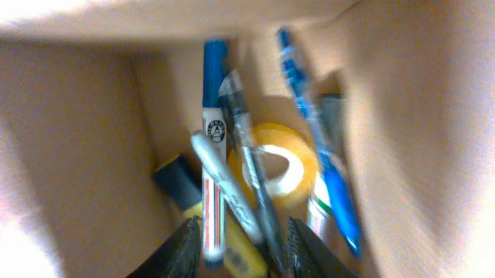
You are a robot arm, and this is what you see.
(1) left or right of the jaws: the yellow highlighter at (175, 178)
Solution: left
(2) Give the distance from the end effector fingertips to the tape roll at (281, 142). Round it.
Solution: approximately 0.08m
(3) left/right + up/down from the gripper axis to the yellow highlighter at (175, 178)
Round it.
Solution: 0.05m to the left and 0.02m down
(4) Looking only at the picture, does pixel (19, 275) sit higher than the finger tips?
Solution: no
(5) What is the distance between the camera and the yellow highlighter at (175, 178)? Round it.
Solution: approximately 0.16m
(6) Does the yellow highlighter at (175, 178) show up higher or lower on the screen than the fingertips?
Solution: higher
